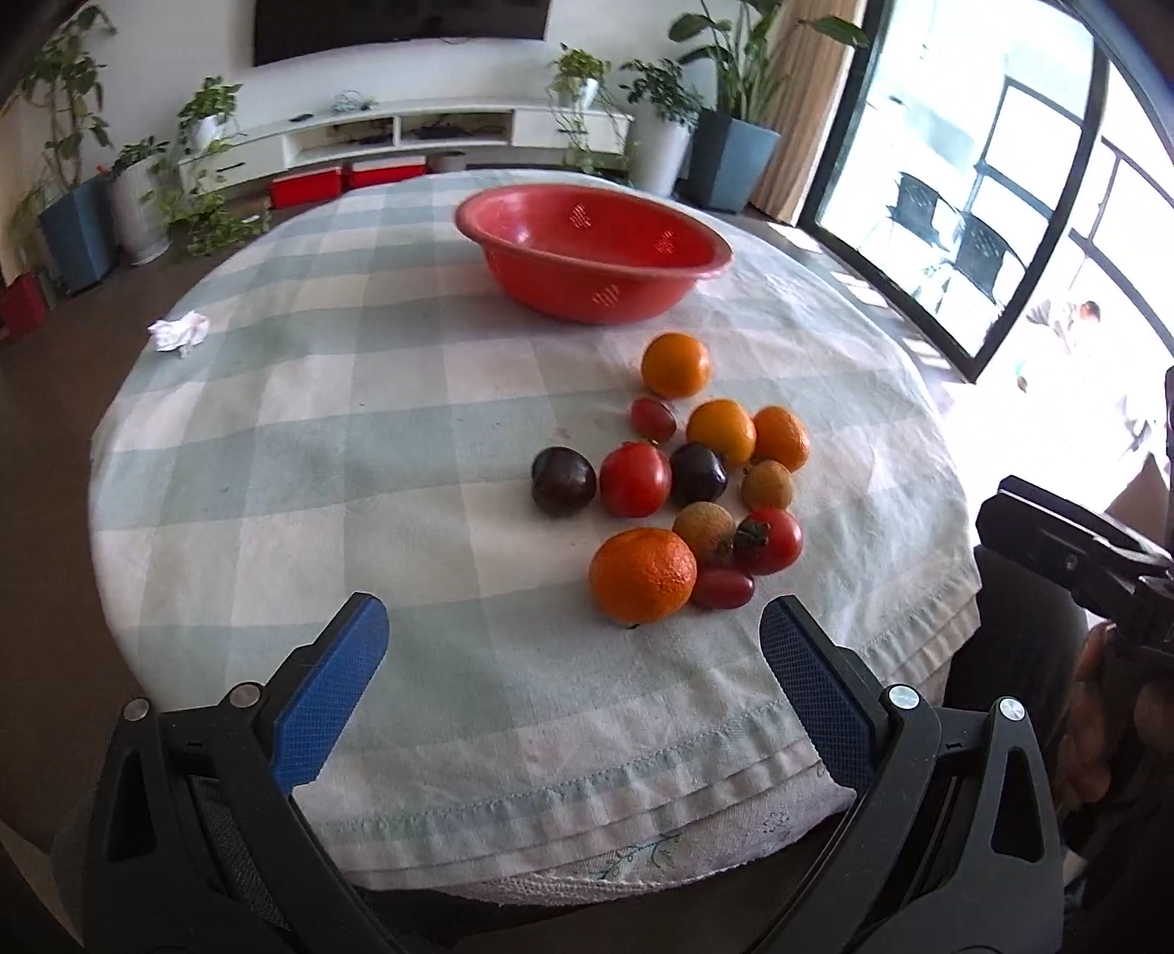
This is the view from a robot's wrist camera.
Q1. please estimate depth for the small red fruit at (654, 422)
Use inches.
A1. 9.2 in.

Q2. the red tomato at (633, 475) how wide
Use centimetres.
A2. 3.1 cm.

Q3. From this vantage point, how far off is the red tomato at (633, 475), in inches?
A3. 7.5 in.

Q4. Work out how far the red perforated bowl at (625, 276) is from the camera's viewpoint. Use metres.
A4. 0.230 m.

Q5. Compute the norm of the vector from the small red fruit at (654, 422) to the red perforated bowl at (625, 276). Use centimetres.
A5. 8.1 cm.

